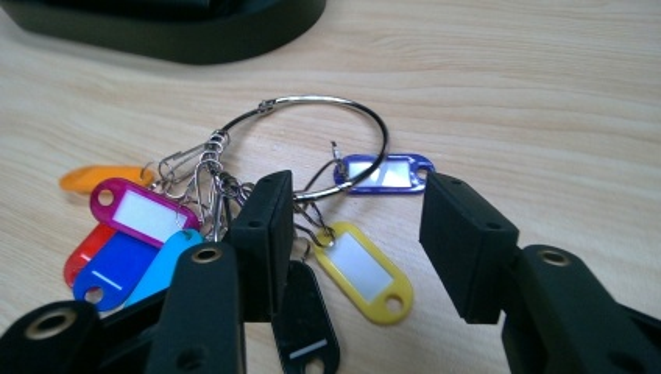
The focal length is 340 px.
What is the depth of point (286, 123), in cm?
18.9
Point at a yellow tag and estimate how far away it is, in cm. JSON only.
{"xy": [362, 270], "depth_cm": 13.5}
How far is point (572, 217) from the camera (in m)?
0.143
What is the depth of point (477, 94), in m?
0.190
